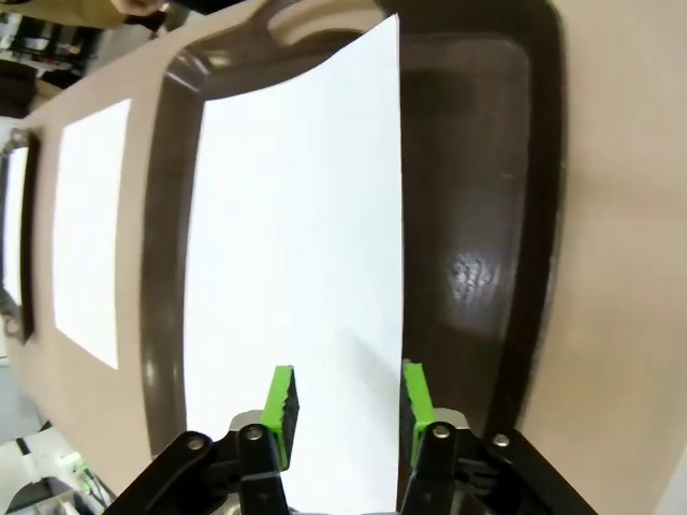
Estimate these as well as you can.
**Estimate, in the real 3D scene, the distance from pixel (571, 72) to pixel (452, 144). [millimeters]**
78 mm

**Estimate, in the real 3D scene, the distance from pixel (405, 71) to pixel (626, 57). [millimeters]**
127 mm

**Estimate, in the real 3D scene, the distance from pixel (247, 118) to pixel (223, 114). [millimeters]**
26 mm

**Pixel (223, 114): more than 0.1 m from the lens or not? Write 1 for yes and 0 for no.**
1

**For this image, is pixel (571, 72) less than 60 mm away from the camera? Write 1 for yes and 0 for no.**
0

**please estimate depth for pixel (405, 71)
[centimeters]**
19.7 cm

